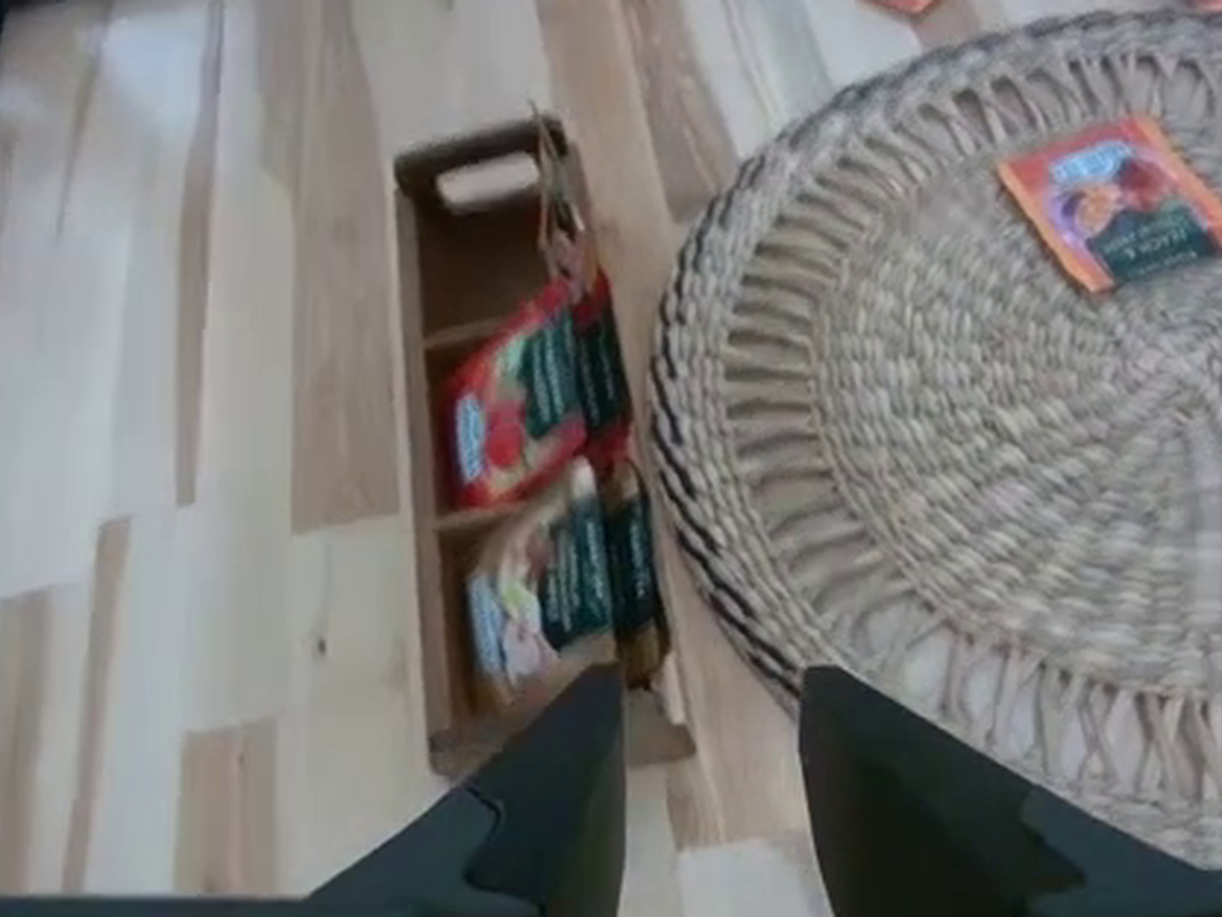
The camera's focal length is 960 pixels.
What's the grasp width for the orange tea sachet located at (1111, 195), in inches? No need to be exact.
About 3 inches across.
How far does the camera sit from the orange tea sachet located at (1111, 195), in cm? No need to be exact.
Somewhere near 38 centimeters.
